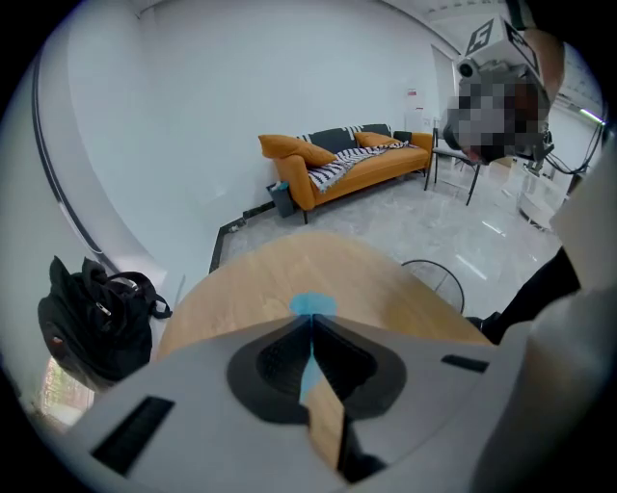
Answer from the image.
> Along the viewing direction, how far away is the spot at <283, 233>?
Approx. 117.9 cm
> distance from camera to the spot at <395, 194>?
Approx. 125.6 cm
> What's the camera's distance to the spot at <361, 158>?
Approx. 107.6 cm
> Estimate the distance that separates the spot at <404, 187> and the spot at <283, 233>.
Approx. 133.8 cm
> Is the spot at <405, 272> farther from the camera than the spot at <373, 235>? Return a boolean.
False
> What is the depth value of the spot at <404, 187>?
Approx. 132.7 cm
